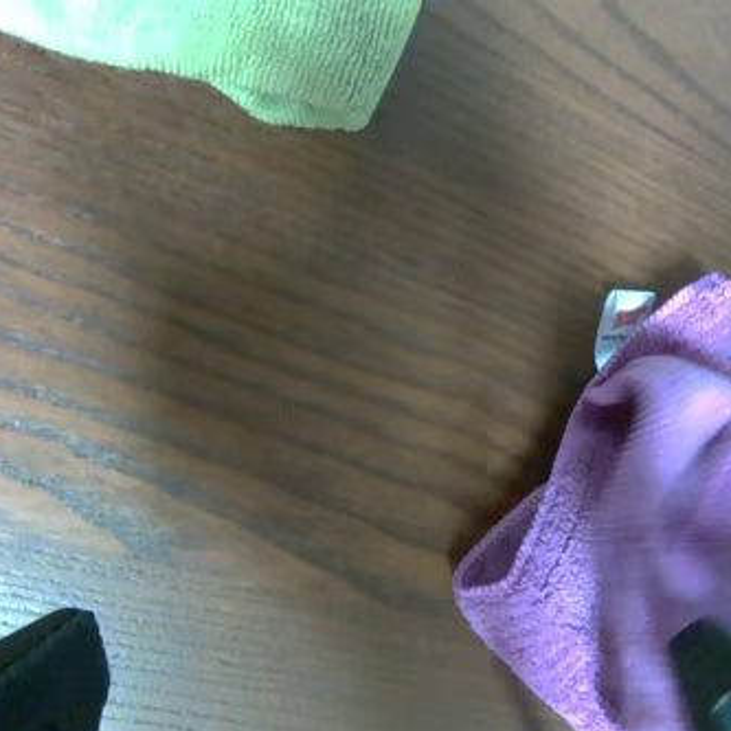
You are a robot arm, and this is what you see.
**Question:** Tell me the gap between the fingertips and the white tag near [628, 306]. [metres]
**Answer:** 0.195 m

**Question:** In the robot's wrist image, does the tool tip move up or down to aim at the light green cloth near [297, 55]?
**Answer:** up

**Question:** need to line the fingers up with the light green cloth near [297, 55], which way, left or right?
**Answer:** left

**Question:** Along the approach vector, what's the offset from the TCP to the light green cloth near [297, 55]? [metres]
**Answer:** 0.137 m

